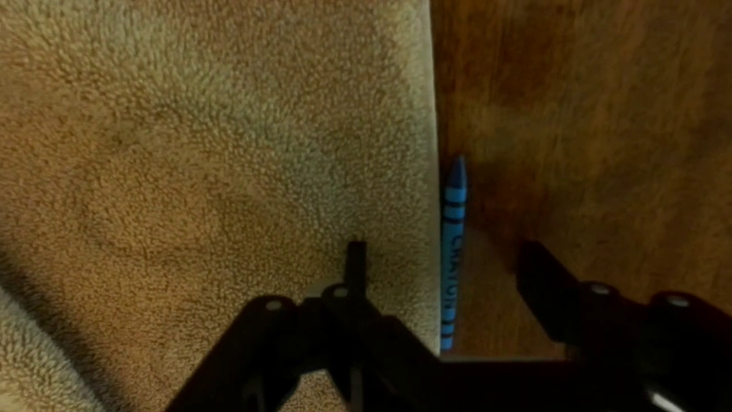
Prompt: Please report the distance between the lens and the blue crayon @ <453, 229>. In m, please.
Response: 0.164 m.

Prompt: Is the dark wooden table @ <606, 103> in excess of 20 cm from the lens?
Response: Nope.

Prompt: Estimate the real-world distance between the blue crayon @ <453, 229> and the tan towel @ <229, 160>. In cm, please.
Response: 9.0 cm.

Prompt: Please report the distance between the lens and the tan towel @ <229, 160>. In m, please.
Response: 0.156 m.

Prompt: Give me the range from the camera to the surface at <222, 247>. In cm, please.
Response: 17.0 cm.

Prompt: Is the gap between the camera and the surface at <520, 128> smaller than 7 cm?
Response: Nope.

